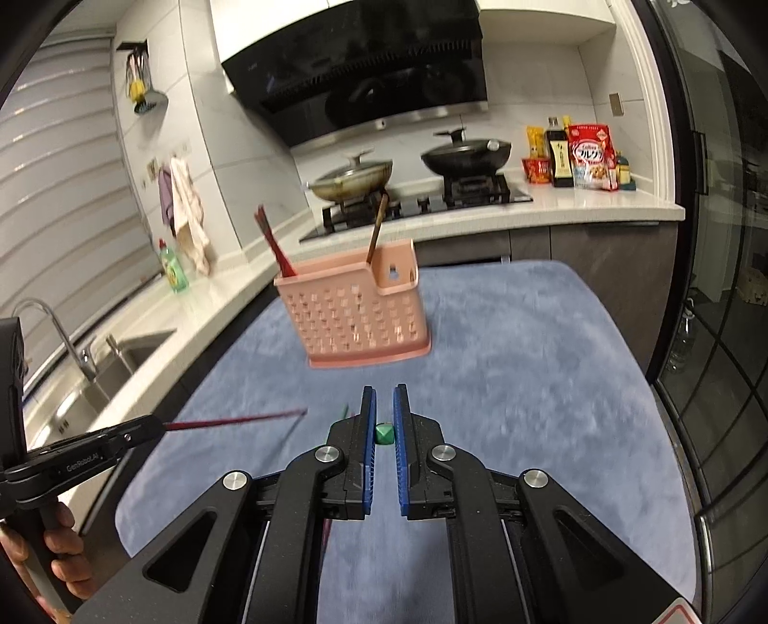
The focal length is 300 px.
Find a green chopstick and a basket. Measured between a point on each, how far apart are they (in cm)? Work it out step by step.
Green chopstick: at (384, 435), depth ~ 10.8 cm
Basket: at (355, 312), depth ~ 38.0 cm
Gap in the image plane ~ 6.8 cm
Depth gap = 38.0 - 10.8 = 27.2 cm
Distance = sqrt(gap in the image plane**2 + depth gap**2) = sqrt(6.8**2 + 27.2**2) = 28.0 cm
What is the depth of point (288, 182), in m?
1.191
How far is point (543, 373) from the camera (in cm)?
32.2
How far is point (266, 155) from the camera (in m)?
1.024
